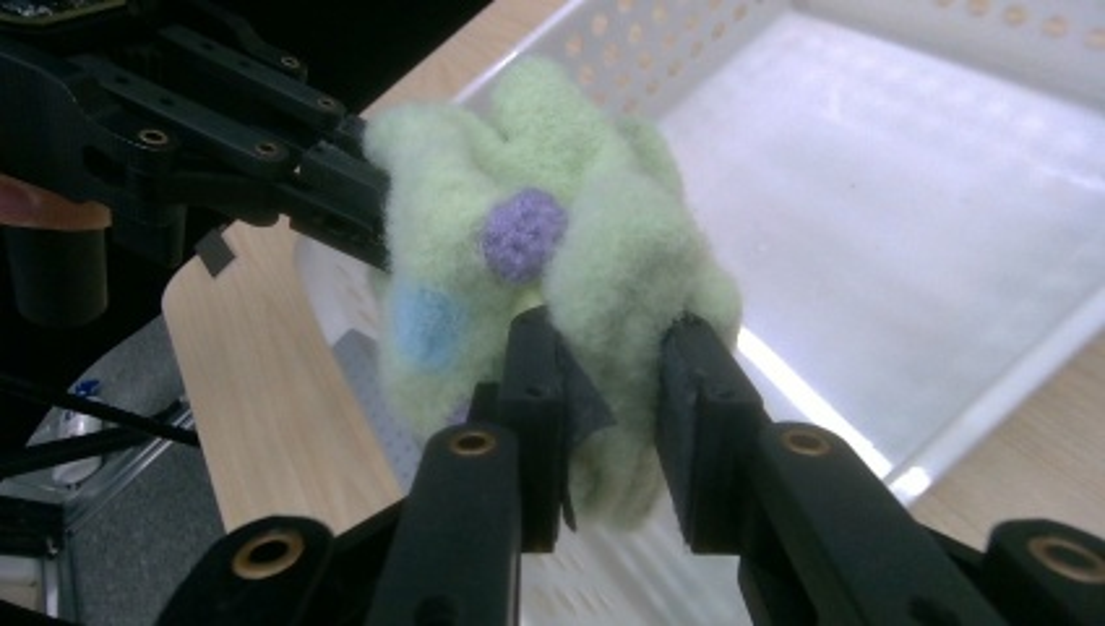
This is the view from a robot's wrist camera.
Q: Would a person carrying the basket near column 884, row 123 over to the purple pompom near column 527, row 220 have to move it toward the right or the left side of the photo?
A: left
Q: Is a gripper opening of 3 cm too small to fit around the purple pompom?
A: Nope.
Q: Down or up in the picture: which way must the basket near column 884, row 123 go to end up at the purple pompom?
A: down
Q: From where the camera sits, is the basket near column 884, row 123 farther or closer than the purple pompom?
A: farther
